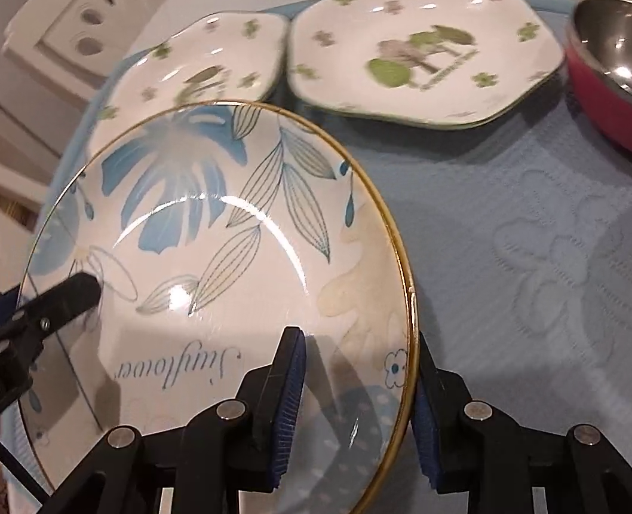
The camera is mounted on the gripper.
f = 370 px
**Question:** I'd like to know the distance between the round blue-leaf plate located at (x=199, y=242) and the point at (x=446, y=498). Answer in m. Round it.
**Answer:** 0.16 meters.

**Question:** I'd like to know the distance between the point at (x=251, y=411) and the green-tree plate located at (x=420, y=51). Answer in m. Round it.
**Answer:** 0.25 meters.

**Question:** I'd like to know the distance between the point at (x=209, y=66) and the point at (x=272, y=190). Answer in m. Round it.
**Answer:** 0.22 meters.

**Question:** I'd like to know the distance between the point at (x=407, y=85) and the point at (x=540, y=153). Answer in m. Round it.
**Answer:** 0.10 meters.

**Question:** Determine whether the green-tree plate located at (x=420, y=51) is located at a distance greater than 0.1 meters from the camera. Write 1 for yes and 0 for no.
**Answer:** 1

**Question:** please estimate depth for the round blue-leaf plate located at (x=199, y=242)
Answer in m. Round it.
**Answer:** 0.15 meters.

